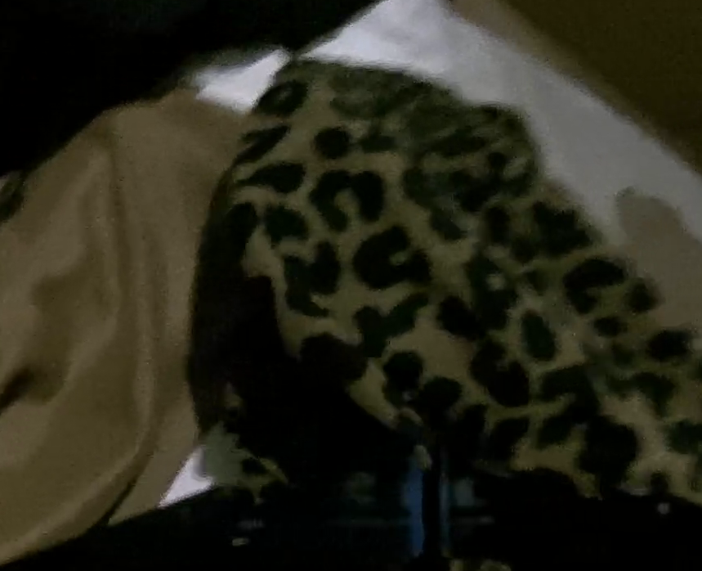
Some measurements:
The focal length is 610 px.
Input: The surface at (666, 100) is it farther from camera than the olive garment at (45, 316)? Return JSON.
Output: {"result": true}
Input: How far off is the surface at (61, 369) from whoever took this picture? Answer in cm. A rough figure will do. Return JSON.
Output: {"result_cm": 19}
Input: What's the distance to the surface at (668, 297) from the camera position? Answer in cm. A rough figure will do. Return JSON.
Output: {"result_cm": 36}
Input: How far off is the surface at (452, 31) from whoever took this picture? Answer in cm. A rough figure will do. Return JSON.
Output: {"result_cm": 42}
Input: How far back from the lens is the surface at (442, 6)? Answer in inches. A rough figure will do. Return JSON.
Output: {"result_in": 17}
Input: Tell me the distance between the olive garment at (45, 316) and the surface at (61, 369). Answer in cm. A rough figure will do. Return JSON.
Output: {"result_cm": 2}
